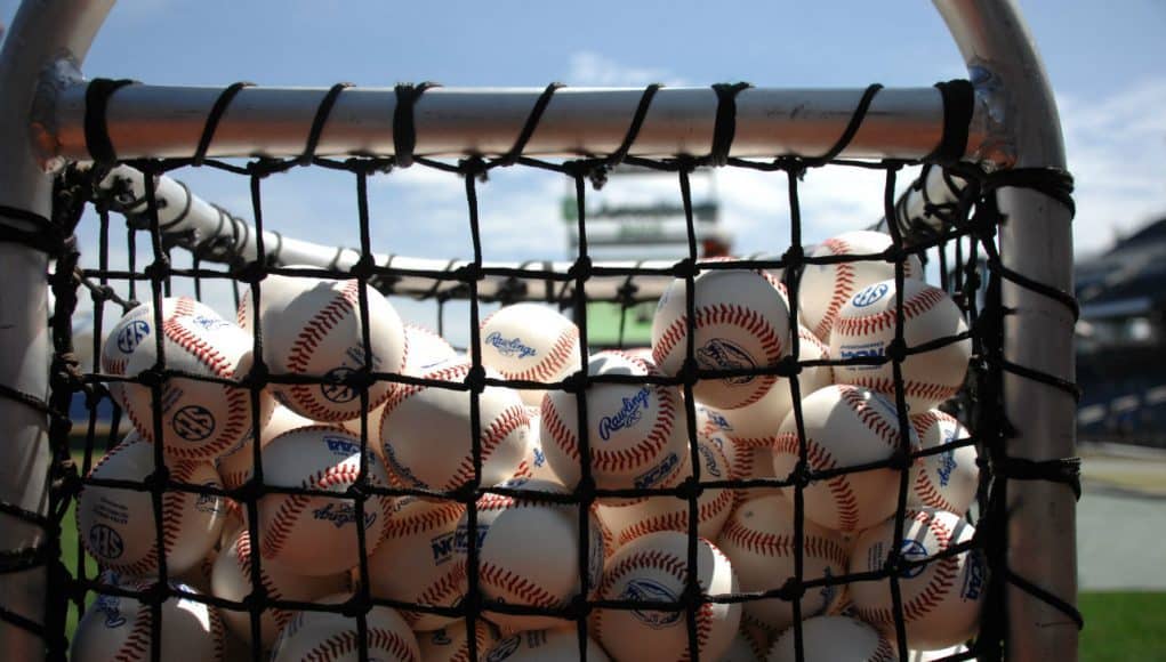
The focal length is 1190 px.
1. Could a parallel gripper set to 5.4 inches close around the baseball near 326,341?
yes
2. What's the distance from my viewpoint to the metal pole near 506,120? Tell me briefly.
19.2 inches from the camera.
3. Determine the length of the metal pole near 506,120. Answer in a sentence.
It measures roughly 14.9 inches.
